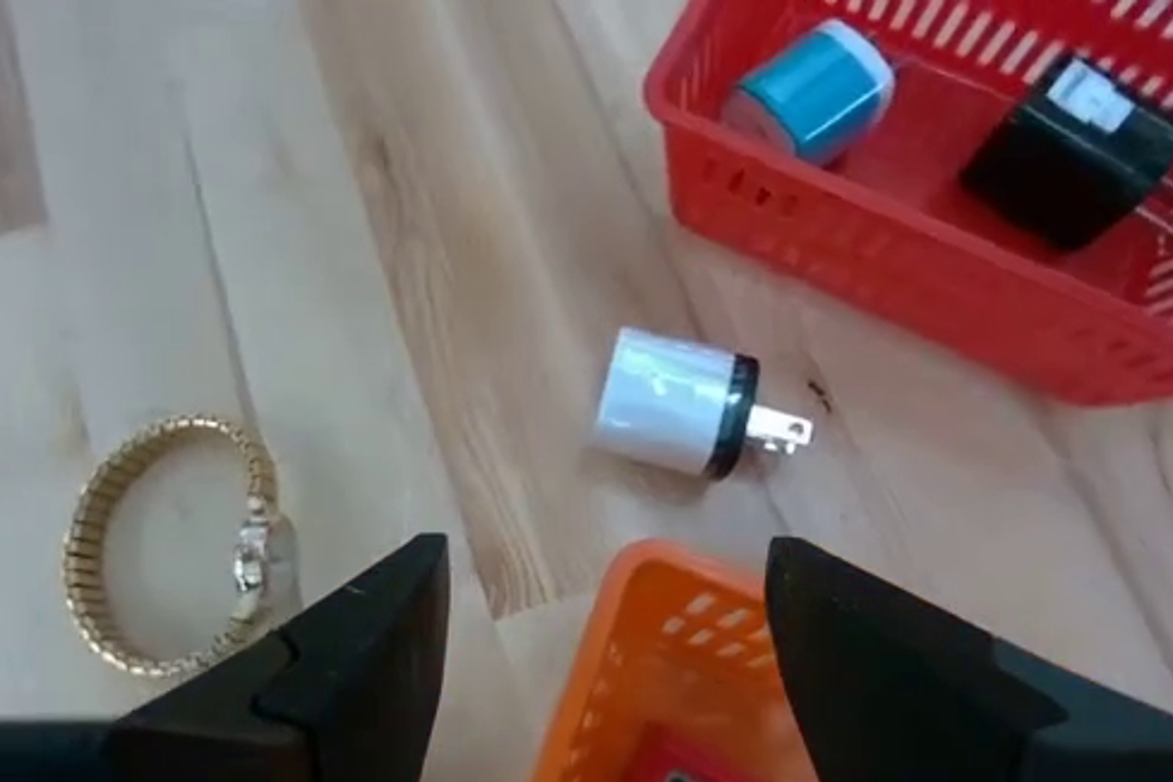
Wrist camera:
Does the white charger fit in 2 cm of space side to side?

nope

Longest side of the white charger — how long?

about 5.2 cm

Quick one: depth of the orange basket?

about 18.6 cm

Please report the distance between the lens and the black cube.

about 19.3 cm

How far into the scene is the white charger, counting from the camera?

about 17.8 cm

